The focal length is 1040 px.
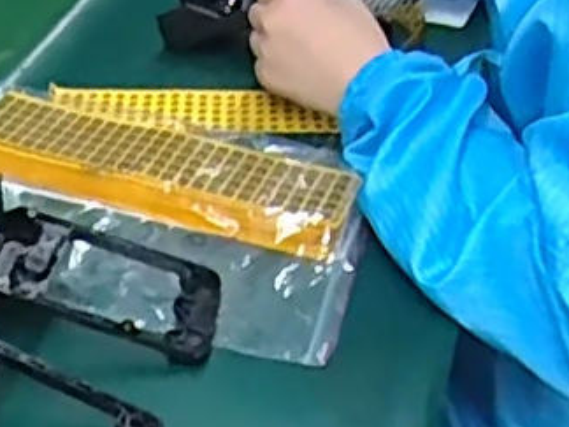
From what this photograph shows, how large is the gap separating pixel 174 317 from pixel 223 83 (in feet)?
0.936

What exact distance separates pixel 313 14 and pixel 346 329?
0.241m

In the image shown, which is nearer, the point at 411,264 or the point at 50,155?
the point at 411,264

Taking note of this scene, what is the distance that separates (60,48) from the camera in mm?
805

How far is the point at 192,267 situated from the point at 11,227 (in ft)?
0.350

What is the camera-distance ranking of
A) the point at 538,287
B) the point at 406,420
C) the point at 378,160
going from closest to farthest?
the point at 406,420
the point at 538,287
the point at 378,160

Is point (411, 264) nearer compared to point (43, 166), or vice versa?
point (411, 264)

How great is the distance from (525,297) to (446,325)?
1.74 inches

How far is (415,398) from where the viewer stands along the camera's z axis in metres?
0.532

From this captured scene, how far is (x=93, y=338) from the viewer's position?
553mm

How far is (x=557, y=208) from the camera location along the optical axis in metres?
0.561

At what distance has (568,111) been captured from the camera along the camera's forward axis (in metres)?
0.554

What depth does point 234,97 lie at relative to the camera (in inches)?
30.22

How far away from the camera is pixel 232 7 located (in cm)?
83.2

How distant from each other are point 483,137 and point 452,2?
0.283m

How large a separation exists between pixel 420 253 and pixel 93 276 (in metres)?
0.187

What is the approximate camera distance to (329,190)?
2.124ft

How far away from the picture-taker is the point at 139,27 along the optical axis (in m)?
0.848

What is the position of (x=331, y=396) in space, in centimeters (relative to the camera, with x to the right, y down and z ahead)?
(2.3, 9.3, 53.9)

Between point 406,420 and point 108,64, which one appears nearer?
point 406,420

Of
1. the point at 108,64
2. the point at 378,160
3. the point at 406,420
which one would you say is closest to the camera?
the point at 406,420

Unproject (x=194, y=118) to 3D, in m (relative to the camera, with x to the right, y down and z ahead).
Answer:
(-0.064, -0.067, 0.735)

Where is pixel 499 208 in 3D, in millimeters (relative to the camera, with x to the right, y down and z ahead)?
(117, -3, 593)
